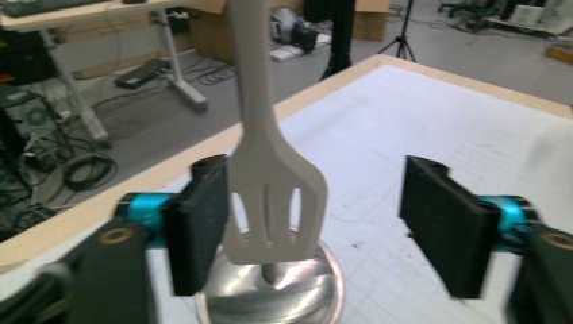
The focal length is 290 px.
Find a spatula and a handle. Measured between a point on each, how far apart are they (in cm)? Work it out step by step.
Spatula: at (269, 170), depth ≈ 17.5 cm
Handle: at (260, 92), depth ≈ 14.7 cm
Gap across the image ≈ 4.0 cm
Depth gap = 17.5 − 14.7 = 2.8 cm
Straight-line distance = √(gap across the image² + depth gap²) = √(4.0² + 2.8²) = 4.9 cm
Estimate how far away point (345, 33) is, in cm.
151.4
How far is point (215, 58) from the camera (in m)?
2.39
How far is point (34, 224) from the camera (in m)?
1.12
